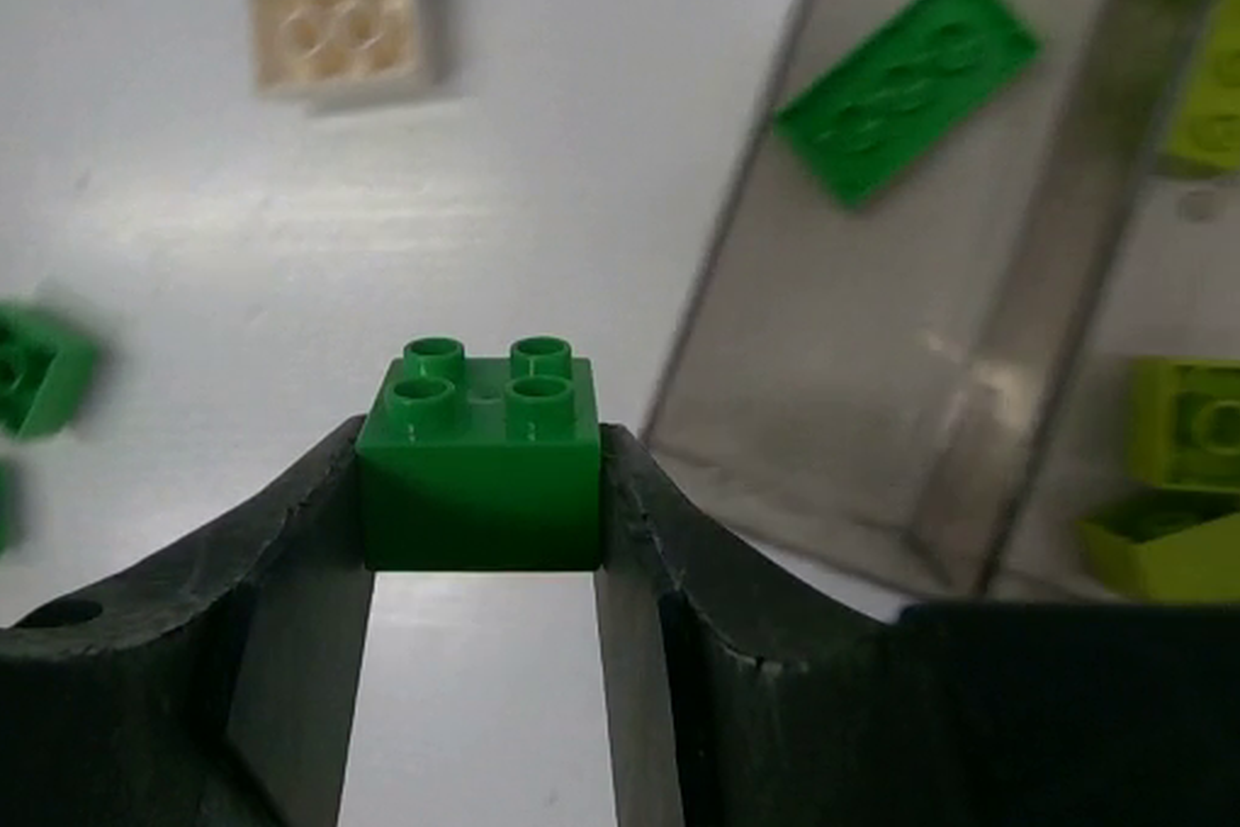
Input: Rotating the image by a full turn, which half holds the dark green lego seen at <23, 366>, right or left? Answer in JSON.
Output: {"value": "left"}
Input: By the rule that equal-sized things look smaller with distance, which of two equal-sized objects at these positions would seem largest, the dark green lego seen at <23, 366> or the green brick seen at <482, 453>? Answer in JSON.
Output: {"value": "the green brick"}
Input: If a cloth were dragged sideways across the view toward the right, which would be the final one it met, the dark green lego seen at <23, 366> or the green brick seen at <482, 453>? Answer in JSON.
Output: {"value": "the green brick"}
